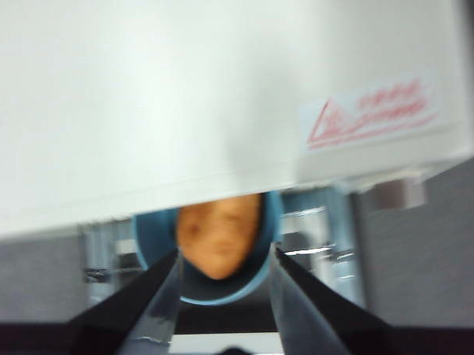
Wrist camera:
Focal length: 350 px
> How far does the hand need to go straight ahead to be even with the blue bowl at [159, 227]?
Approximately 5.7 in
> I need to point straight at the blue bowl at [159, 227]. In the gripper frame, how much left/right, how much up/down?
Left 2.3 in and down 2.5 in
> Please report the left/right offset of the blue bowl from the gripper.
Left 2.3 in
